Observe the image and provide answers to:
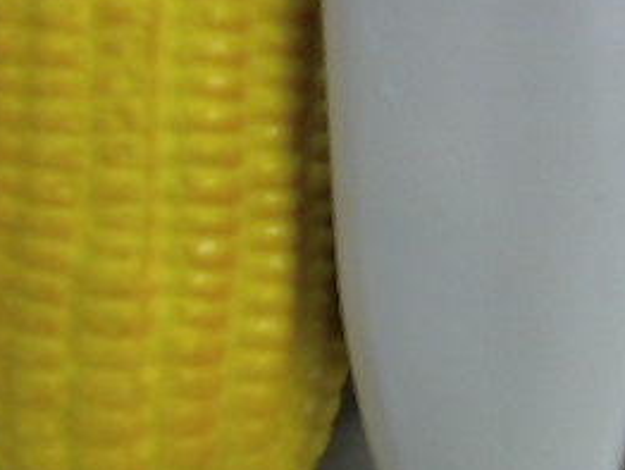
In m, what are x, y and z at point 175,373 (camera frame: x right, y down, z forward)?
(-0.017, 0.017, 0.140)

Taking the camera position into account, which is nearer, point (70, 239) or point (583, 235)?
point (583, 235)

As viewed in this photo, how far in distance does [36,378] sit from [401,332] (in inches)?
1.98

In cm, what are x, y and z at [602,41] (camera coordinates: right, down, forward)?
(3.0, -2.0, 11.2)

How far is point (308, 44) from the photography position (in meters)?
0.142

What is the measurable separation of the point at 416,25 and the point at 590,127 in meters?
0.021

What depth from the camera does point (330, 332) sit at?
0.480 ft

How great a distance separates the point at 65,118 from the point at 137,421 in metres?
0.039

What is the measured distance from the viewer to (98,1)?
14.0 centimetres

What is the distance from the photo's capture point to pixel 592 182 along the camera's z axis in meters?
0.114

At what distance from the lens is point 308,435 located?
148mm

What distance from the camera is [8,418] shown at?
0.146 meters

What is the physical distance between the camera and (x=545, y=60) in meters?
0.112

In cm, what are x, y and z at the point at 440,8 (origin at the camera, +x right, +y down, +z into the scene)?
(1.3, -2.3, 11.4)

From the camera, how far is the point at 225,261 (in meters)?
0.140

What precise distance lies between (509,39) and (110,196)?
2.15 inches

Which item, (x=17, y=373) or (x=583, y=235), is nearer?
(x=583, y=235)

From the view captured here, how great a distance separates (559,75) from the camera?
0.368 feet

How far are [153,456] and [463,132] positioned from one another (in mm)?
59

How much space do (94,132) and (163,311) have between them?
0.077ft
